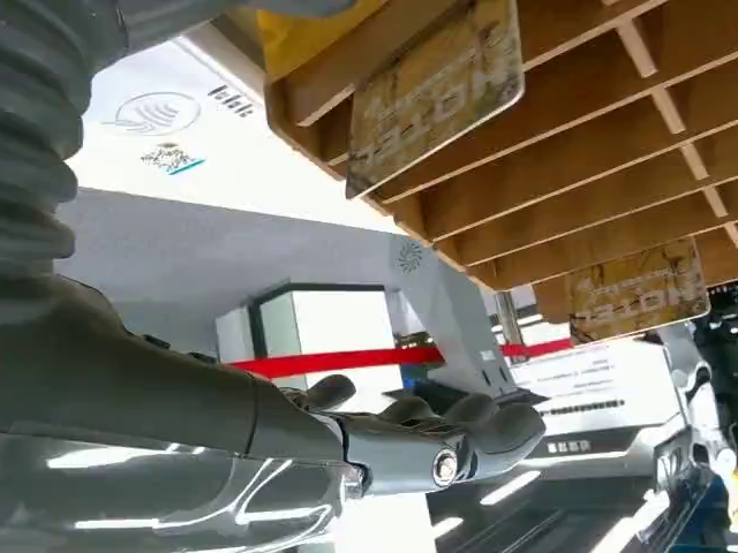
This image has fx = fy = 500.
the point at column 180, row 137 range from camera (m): 0.23
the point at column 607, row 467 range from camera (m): 6.68
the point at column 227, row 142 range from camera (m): 0.24
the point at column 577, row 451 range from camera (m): 6.96
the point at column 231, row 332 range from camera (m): 4.13
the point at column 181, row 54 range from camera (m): 0.18
